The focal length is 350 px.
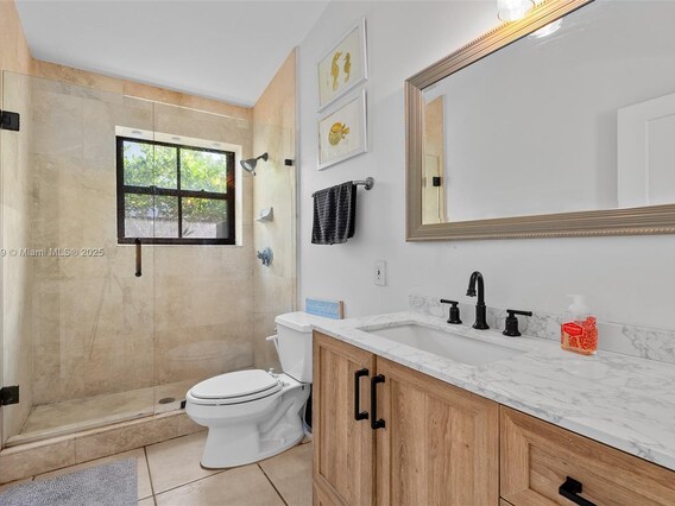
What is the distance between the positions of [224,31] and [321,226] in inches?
57.1

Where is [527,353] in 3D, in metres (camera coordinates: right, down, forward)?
(0.50, 0.27, 0.93)

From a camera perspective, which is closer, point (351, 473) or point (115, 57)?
point (351, 473)

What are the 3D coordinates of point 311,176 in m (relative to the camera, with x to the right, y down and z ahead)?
(-0.17, -0.51, 2.31)

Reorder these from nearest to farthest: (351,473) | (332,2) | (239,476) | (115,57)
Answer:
(351,473) → (239,476) → (332,2) → (115,57)

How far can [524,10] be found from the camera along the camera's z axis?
1084 mm

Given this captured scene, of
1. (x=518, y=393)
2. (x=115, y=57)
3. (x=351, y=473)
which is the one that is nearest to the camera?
(x=518, y=393)

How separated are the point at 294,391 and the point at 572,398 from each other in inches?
65.9

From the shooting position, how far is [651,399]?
0.63 metres

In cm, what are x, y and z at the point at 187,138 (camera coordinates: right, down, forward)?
(-119, -91, 272)

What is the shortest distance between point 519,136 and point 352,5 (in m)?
1.30

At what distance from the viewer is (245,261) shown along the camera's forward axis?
2.94 m

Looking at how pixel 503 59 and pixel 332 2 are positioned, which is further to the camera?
pixel 332 2

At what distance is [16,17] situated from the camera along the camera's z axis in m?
2.00

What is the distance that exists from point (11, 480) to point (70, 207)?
5.29 ft

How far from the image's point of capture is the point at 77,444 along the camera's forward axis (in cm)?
186

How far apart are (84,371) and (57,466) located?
76 cm

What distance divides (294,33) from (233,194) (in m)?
1.28

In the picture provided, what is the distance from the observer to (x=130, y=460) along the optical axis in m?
1.87

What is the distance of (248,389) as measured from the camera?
183cm

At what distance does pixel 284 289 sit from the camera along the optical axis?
8.54 ft

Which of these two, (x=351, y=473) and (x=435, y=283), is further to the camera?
(x=435, y=283)

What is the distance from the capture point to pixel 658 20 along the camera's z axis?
853mm
